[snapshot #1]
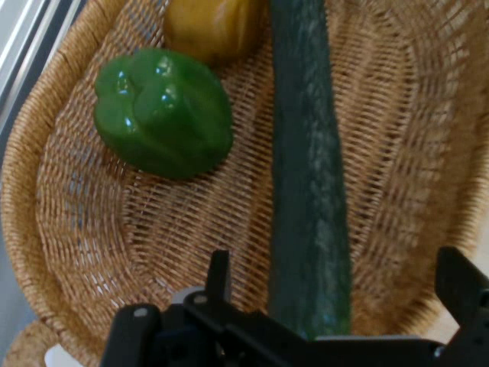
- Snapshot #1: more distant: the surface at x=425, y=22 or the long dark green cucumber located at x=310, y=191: The surface at x=425, y=22.
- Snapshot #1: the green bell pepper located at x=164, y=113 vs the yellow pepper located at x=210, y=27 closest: The green bell pepper.
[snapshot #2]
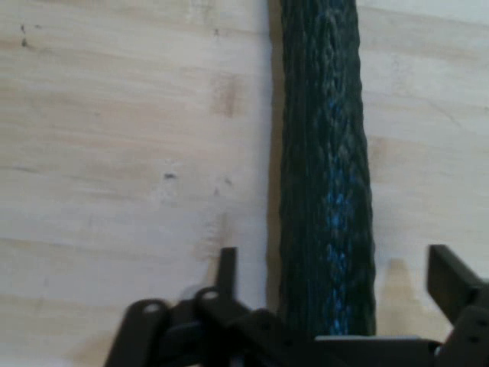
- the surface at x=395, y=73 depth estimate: 24 cm.
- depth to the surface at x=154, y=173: 22 cm.
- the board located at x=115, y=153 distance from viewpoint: 22 cm.
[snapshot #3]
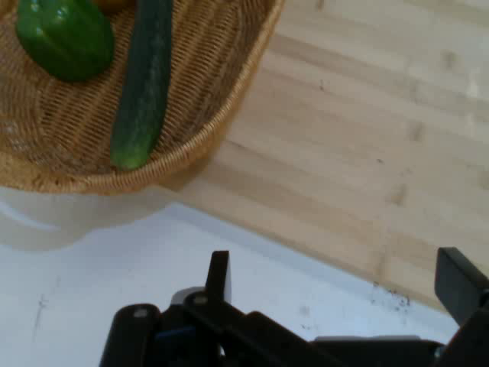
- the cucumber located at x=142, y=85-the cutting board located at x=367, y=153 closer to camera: The cucumber.
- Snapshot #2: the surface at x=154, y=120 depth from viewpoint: 23 cm.
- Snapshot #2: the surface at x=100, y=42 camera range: 23 cm.
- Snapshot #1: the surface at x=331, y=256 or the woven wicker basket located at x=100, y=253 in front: The surface at x=331, y=256.
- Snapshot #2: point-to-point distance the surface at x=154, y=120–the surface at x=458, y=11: 17 cm.
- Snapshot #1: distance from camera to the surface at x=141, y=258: 31 cm.
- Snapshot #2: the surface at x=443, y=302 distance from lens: 16 cm.
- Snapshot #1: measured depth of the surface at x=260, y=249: 30 cm.
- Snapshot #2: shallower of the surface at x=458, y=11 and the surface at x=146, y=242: The surface at x=146, y=242.
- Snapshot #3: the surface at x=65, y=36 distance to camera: 42 cm.
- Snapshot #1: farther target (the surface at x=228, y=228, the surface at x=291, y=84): The surface at x=228, y=228.
